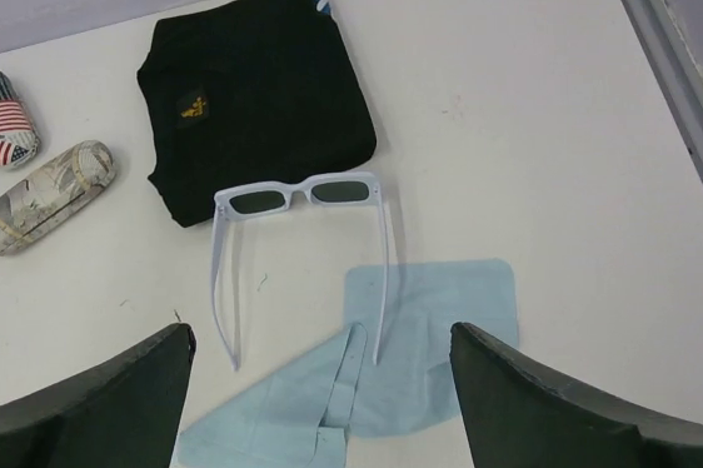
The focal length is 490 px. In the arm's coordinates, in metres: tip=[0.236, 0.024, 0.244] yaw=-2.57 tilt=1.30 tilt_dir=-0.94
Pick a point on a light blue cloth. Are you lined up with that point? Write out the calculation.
Light blue cloth: pixel (285, 426)
Where the gripper would land, going straight down: (394, 422)
Error right in the image ~ -0.084 m
Error up in the image ~ -0.001 m
Image right, in the arm's axes = (cos(yaw), sin(yaw)) = (cos(-2.57), sin(-2.57)) = (-0.841, -0.541)
Image up, in the arm's axes = (-sin(yaw), cos(yaw)) = (0.541, -0.841)
Move = error right * image right + error up * image up = -0.084 * (-0.841, -0.541) + (-0.001) * (0.541, -0.841) = (0.070, 0.046) m
Goal = tip + move = (0.236, 0.024) + (0.070, 0.046) = (0.306, 0.070) m
Distance to move = sqrt(0.070**2 + 0.046**2) = 0.084 m
Lined up (within 0.02 m)? 0.084 >= 0.02, so no
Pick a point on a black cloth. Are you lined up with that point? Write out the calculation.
Black cloth: pixel (249, 86)
Where the gripper would land, going straight down: (394, 422)
Error right in the image ~ -0.124 m
Error up in the image ~ 0.329 m
Image right, in the arm's axes = (cos(yaw), sin(yaw)) = (cos(-2.57), sin(-2.57)) = (-0.841, -0.541)
Image up, in the arm's axes = (-sin(yaw), cos(yaw)) = (0.541, -0.841)
Move = error right * image right + error up * image up = -0.124 * (-0.841, -0.541) + 0.329 * (0.541, -0.841) = (0.282, -0.210) m
Goal = tip + move = (0.236, 0.024) + (0.282, -0.210) = (0.518, -0.186) m
Distance to move = sqrt(0.282**2 + (-0.210)**2) = 0.352 m
Lined up (within 0.02 m)? 0.352 >= 0.02, so no
